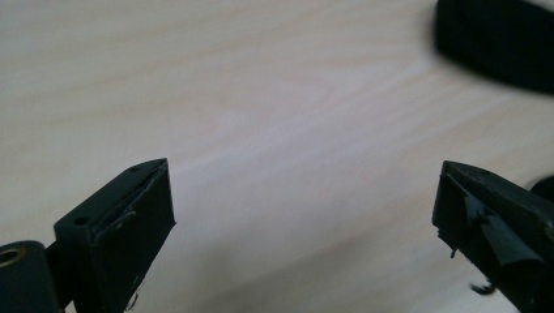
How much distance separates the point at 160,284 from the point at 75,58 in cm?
14.4

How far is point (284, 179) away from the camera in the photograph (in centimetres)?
13.7

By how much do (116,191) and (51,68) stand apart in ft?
0.47

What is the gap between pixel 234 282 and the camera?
11.7 cm

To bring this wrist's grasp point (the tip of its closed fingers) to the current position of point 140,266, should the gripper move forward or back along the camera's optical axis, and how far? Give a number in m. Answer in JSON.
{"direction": "back", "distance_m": 0.037}

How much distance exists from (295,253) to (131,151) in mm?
95

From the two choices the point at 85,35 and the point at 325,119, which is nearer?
the point at 325,119

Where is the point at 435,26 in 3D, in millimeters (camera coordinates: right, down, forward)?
(105, -86, 186)

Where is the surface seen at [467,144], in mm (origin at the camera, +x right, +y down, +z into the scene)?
(98, -7, 146)

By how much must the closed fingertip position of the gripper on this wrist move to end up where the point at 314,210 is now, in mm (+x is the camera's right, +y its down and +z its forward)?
(7, 17, 17)

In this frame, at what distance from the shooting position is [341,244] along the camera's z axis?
0.12 meters

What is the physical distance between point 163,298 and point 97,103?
4.29 inches

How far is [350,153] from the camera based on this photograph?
14.3 centimetres

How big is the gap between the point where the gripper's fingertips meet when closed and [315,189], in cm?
2.4

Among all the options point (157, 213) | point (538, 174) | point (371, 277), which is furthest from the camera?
point (538, 174)

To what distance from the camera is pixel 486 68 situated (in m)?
0.17

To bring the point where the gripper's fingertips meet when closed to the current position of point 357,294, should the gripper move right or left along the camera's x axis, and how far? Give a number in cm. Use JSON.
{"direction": "right", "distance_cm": 2.3}

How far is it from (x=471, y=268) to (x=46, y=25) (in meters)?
0.27

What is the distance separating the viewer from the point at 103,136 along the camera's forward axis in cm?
14.6

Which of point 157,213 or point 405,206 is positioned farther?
point 405,206

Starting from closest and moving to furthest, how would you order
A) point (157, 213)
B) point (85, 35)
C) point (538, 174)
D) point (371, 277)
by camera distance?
point (157, 213) → point (371, 277) → point (538, 174) → point (85, 35)

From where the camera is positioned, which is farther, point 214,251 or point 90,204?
point 214,251

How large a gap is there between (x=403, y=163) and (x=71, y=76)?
0.622 feet

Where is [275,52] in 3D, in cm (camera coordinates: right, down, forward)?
(-0.1, -6.3, 17.2)

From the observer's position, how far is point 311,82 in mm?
162

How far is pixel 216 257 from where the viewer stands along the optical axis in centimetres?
12.2

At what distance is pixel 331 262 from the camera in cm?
12.1
